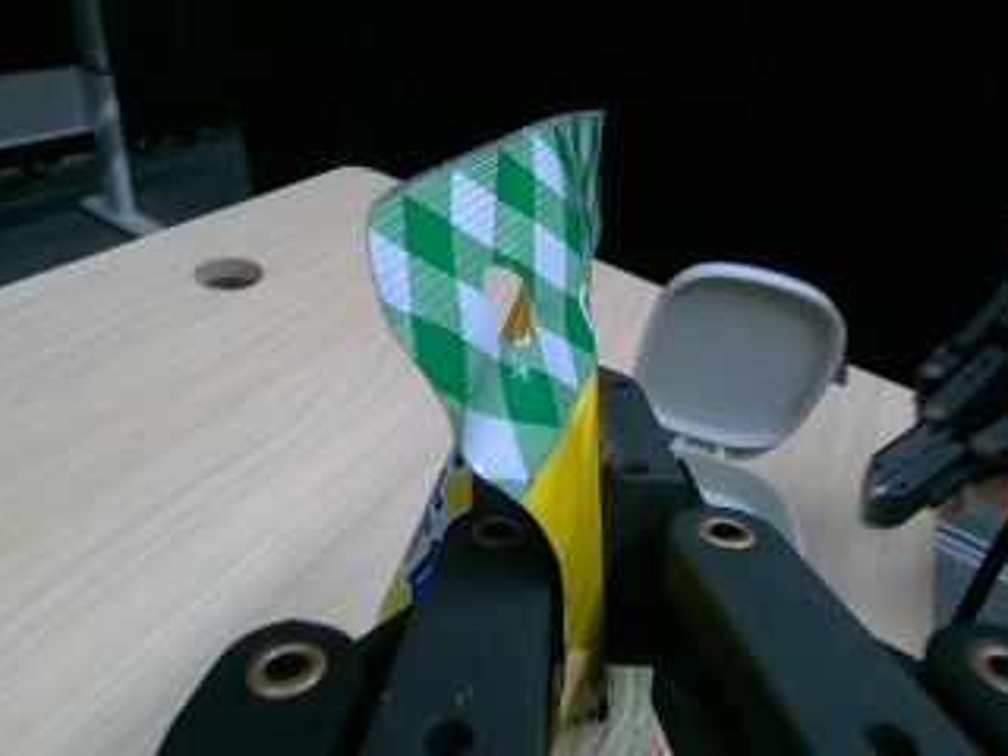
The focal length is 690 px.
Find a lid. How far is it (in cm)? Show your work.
Location: (738, 357)
Endpoints: (651, 321), (820, 390)
Size in pixels = sqrt((820 - 651)^2 + (390 - 321)^2) = 183 px
Real size: about 7.4 cm
Distance from the camera = focal length * real size / size in pixels = 690 * 7.4 / 183 = 27.9 cm
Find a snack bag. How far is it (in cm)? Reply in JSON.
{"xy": [499, 212], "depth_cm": 7.2}
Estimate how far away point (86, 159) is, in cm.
212.9
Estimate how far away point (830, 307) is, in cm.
25.4
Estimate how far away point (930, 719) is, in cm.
4.9
